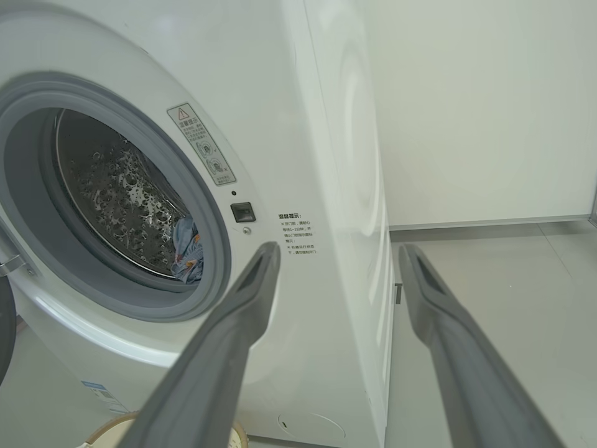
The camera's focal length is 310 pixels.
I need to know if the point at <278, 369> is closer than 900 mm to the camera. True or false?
true

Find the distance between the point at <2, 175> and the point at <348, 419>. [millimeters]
I get 534 mm.

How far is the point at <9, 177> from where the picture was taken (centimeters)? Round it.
I'd say 38 cm.

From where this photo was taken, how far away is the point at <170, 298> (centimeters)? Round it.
About 45 cm from the camera.

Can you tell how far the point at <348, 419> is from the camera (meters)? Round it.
0.42 m.

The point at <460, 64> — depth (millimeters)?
That's 654 mm.

